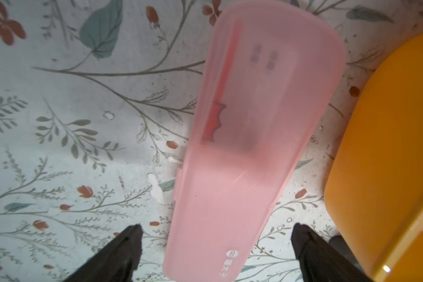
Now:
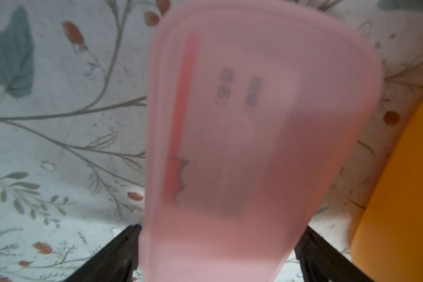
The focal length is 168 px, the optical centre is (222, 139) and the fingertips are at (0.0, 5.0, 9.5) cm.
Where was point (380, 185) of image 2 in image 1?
[346, 140]
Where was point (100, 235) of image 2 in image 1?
[137, 179]
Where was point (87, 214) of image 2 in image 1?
[130, 159]
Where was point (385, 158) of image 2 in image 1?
[350, 120]
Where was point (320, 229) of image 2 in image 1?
[306, 178]
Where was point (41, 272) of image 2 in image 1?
[78, 216]
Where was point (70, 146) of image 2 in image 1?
[130, 100]
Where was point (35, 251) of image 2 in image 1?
[78, 194]
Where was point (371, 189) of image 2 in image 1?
[339, 143]
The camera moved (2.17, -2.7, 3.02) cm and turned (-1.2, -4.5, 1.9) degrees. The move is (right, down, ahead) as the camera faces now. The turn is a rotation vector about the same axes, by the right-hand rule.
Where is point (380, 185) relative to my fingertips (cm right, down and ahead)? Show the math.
In image 1: (346, 140)
Lens distortion: small
Corrected for the turn = (346, 140) rotated by (1.2, 4.5, -1.9) degrees = (368, 132)
Shift in y = 132 − 185 = -53 px
Pixels from centre = 132 − 139 = -7 px
Depth = (focal length × move down − pixels from centre × move ahead) / shift = (168 × (-2.7) − (-7) × 3.02) / (-53) = (-453.6 − (-21.14)) / (-53) = -432.46 / (-53) = 8.2 cm
Right of the camera ≈ 7.8 cm
Down from the camera ≈ 2.1 cm
Offset = (right, down, depth) − fingertips = (7.8, 2.1, 8.2) − (0.0, 5.0, 9.5) = (7.8, -2.9, -1.3) cm
Between the fingers? no
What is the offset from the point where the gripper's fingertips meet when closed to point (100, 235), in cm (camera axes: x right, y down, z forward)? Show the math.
In image 1: (137, 179)
Lens distortion: small
Corrected for the turn = (137, 179) rotated by (1.2, 4.5, -1.9) degrees = (155, 176)
Shift in y = 176 − 235 = -59 px
Pixels from centre = 176 − 139 = 37 px
Depth = (focal length × move down − pixels from centre × move ahead) / shift = (168 × (-2.7) − 37 × 3.02) / (-59) = (-453.6 − 111.74) / (-59) = -565.34 / (-59) = 9.6 cm
Right of the camera ≈ -7.0 cm
Down from the camera ≈ 5.1 cm
Offset = (right, down, depth) − fingertips = (-7.0, 5.1, 9.6) − (0.0, 5.0, 9.5) = (-7.0, 0.1, 0.1) cm
Between the fingers? no
